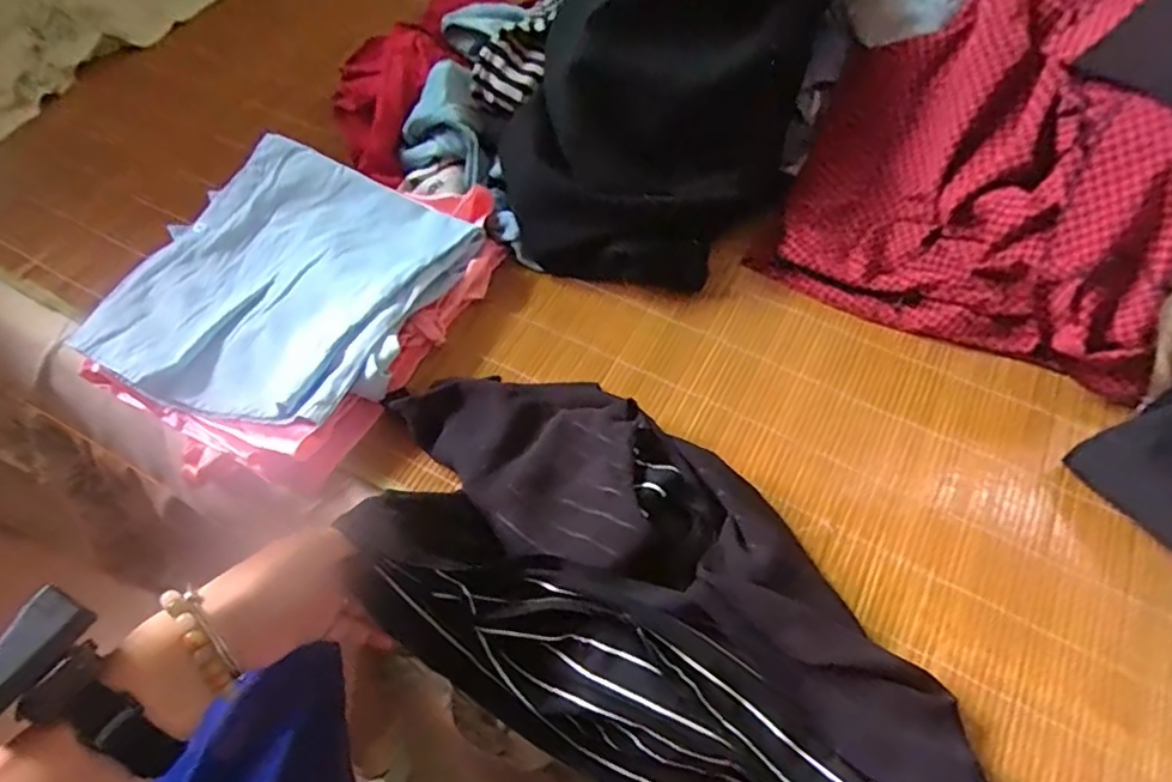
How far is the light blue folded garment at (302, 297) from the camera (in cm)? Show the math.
Opposite edges: (350, 167), (189, 413)
Actual span ≈ 24.2 cm
Apparent span = √((350 − 189)² + (413 − 167)²) = 294 px
Focal length ≈ 700 px
Distance = focal length × actual span / apparent span = 700 × 24.2 / 294 = 57.6 cm
